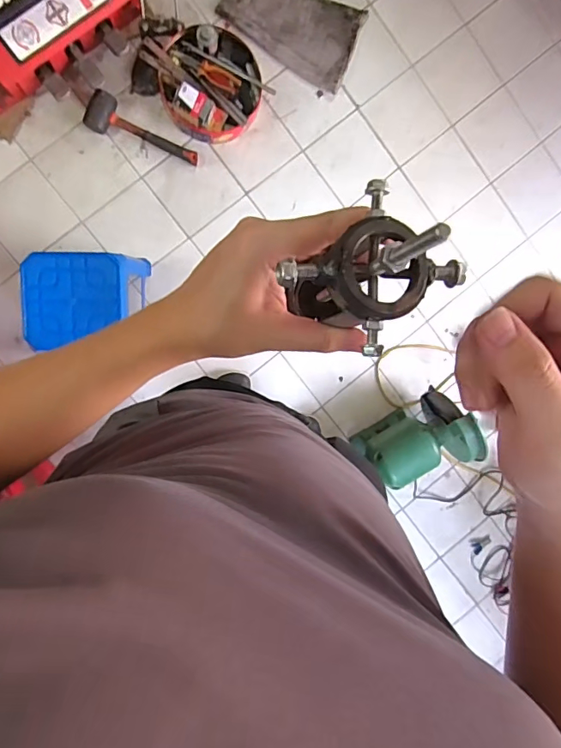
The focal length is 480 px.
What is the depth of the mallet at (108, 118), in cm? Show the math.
Edge pixels: (91, 95), (195, 166)
Actual size ≈ 32.4 cm
Size in the image = √((195 − 91)² + (166 − 95)²) = 126 px
Depth = focal length × actual size ÷ size in the image = 480 × 32.4 ÷ 126 = 123.4 cm
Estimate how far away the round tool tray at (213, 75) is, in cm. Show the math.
Edge pixels: (213, 24), (213, 144)
Actual size ≈ 30.8 cm
Size in the image = 144 − 24 = 120 px
Depth = focal length × actual size ÷ size in the image = 480 × 30.8 ÷ 120 = 123.2 cm
